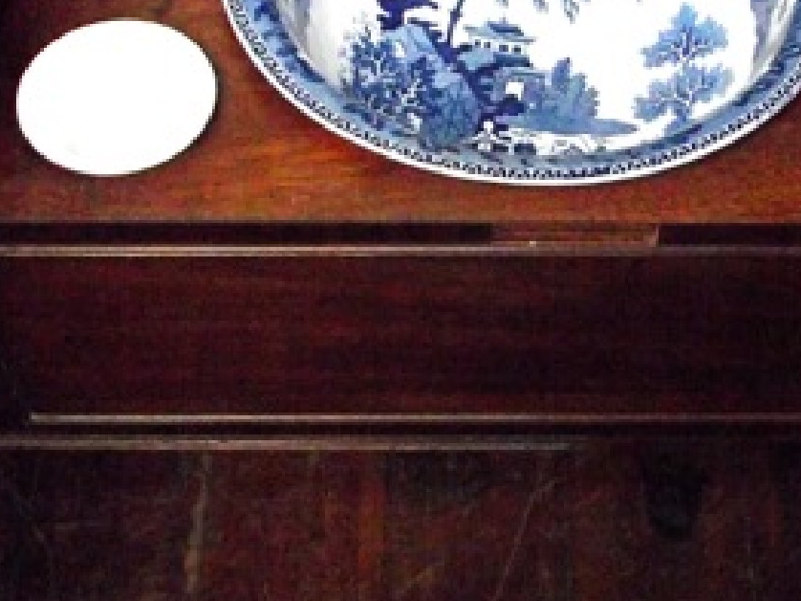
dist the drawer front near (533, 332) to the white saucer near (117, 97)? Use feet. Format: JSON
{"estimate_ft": 0.9}

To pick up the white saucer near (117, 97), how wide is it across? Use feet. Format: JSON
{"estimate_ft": 0.3}

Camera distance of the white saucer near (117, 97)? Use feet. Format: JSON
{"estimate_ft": 3.9}

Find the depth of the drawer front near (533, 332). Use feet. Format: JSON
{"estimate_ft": 4.0}

